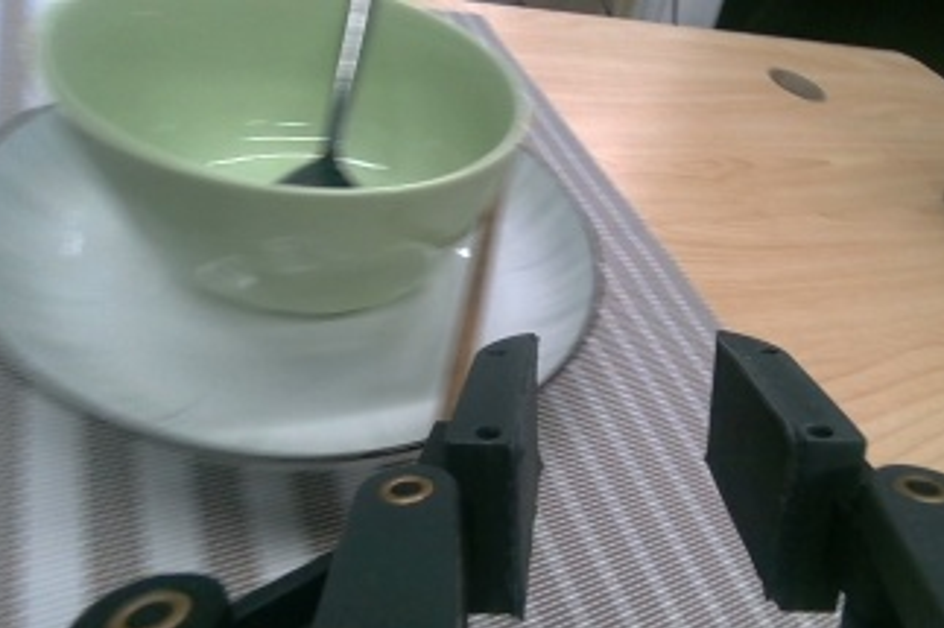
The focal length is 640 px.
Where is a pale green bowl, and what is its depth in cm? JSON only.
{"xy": [188, 80], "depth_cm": 19.4}
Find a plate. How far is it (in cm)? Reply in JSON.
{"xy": [232, 381], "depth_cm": 17.5}
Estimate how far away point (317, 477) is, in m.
0.172
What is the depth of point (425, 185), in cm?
14.6
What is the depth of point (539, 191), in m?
0.245
